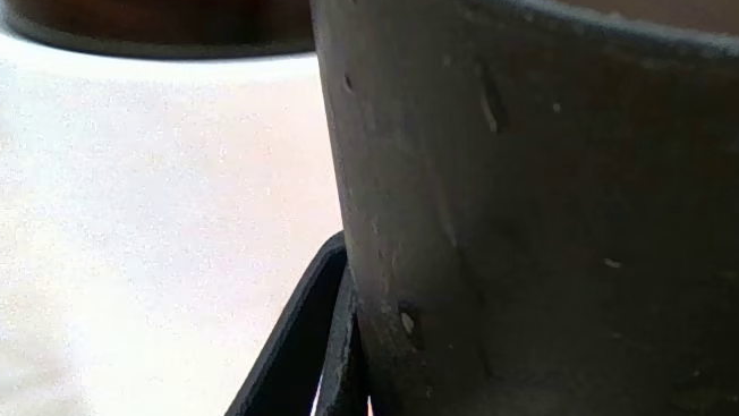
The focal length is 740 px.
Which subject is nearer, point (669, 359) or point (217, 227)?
point (669, 359)

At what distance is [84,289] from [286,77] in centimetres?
15.4

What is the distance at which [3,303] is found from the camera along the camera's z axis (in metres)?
0.596

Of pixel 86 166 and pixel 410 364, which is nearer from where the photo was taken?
pixel 410 364

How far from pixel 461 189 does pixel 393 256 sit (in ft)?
0.051

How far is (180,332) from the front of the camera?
341 millimetres

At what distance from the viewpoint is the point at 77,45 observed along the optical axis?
0.305 metres

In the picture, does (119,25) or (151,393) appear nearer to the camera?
(119,25)

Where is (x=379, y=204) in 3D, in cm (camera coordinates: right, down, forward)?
(0.1, 0.0, 7.0)

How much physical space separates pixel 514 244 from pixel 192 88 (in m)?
0.238

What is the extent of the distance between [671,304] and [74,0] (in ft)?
0.953

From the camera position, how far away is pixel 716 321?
5.8 cm

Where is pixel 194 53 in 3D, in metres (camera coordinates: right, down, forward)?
(-0.062, -0.056, 0.288)

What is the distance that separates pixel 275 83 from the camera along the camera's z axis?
0.281 meters

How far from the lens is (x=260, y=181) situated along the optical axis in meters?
0.297

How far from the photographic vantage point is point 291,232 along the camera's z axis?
308 mm

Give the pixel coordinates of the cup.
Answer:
(648, 201)

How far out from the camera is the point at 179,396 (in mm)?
363
